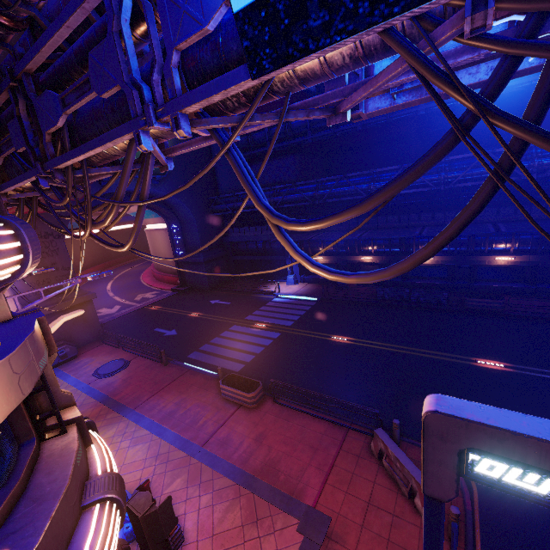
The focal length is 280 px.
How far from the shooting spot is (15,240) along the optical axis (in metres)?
3.54

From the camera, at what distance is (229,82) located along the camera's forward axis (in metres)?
3.70

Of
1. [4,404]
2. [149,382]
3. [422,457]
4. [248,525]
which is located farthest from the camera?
[149,382]

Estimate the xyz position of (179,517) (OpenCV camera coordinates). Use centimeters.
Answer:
(-303, 768, 870)

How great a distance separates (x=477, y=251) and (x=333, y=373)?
56.0 ft

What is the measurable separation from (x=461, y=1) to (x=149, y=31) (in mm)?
4180

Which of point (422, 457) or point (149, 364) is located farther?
point (149, 364)

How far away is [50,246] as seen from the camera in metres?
20.5

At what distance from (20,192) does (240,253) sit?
24947 mm

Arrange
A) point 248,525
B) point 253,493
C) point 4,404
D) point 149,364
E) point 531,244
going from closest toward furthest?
point 4,404 < point 248,525 < point 253,493 < point 149,364 < point 531,244

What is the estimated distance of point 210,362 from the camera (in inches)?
697

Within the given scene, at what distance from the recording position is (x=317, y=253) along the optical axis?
16.7 feet

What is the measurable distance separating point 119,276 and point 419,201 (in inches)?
1907

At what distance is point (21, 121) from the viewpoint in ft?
24.4

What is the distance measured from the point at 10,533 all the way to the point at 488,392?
1573 cm

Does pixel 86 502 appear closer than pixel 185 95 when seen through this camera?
No

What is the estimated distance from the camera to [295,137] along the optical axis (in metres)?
31.6

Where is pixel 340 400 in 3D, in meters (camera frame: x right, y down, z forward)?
(2.62, 5.02, 10.96)

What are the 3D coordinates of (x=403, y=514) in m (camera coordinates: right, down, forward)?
(3.74, 6.96, 8.00)

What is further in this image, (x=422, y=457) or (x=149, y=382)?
(x=149, y=382)

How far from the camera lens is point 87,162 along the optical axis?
7785 millimetres

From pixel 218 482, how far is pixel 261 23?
12.2 meters

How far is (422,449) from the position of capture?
258cm
